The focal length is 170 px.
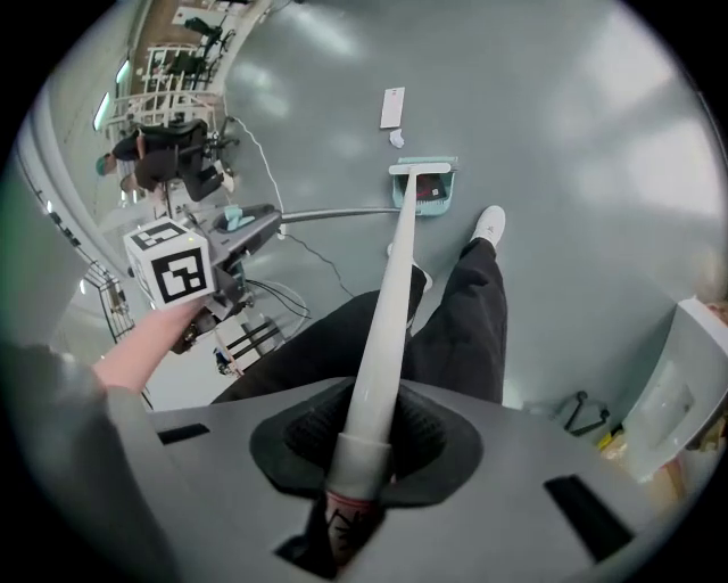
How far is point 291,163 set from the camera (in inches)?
38.97

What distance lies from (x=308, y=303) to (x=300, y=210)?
2.683 feet

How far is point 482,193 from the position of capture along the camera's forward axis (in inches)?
21.54

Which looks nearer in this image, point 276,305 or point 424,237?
point 424,237

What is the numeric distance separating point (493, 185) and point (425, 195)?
274mm

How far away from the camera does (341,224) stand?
0.982 m

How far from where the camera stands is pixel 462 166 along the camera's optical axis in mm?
544

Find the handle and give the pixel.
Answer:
(381, 341)

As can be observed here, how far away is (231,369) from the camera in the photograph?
1.855m

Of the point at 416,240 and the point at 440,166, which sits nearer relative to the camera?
the point at 440,166

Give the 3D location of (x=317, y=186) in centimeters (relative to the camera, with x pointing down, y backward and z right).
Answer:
(-65.3, -95.6, -30.7)

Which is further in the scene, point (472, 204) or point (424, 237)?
point (424, 237)

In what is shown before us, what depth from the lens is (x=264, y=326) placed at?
2.652 m

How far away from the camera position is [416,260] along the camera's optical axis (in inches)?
32.48

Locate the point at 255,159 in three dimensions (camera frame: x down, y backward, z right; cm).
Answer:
(-120.8, -119.4, -103.2)

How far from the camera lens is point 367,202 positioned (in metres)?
0.832

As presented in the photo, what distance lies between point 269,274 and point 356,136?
1.655 metres

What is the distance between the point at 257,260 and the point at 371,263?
1611mm
